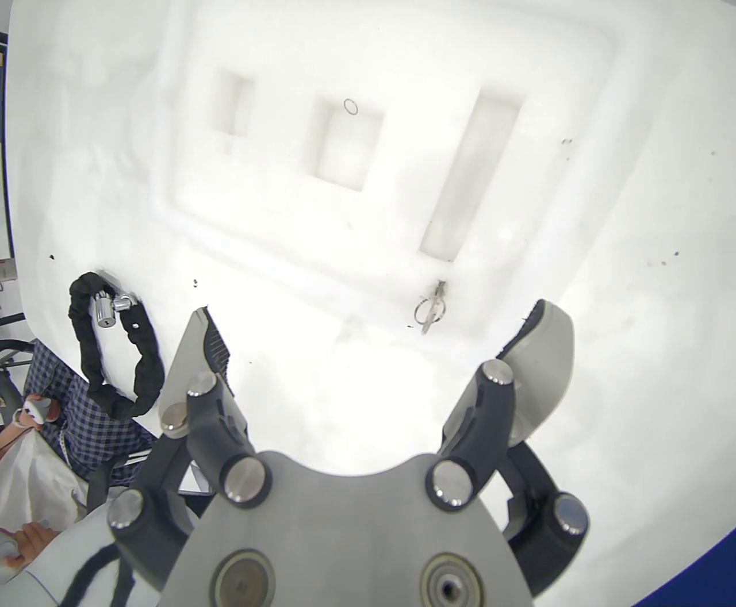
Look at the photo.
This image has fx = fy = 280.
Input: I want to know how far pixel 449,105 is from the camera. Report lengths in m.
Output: 0.150
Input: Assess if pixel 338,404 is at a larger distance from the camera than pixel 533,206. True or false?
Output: True
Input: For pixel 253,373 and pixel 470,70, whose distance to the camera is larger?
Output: pixel 253,373
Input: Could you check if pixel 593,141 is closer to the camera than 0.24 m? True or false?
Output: True
